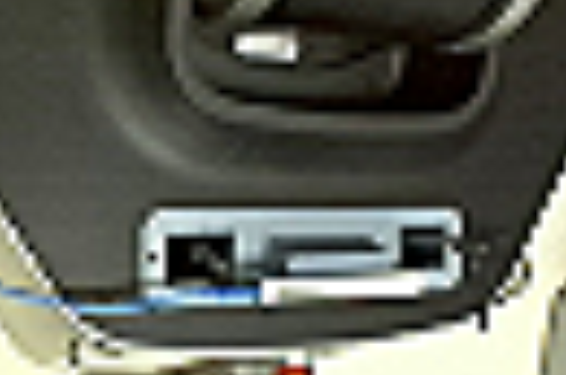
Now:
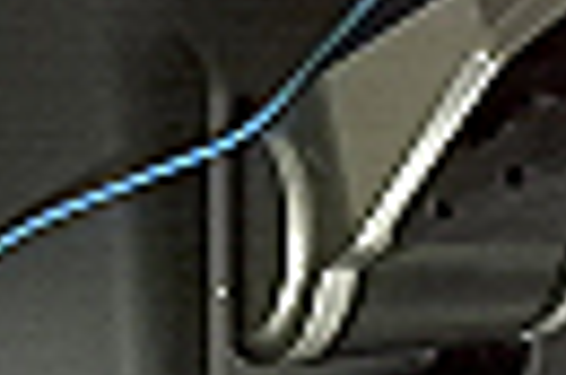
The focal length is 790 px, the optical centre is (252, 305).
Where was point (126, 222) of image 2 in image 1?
out of view
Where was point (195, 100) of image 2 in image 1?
out of view
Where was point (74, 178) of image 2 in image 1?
out of view
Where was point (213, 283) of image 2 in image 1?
out of view
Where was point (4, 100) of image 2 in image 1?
out of view
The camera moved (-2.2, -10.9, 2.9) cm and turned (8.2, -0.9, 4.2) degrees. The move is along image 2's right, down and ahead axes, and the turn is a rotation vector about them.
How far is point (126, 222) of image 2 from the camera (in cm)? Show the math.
In image 1: out of view, so can't triangulate
Depth ~ 36.2 cm
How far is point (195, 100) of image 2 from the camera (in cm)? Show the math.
In image 1: out of view, so can't triangulate
Depth ~ 35.8 cm
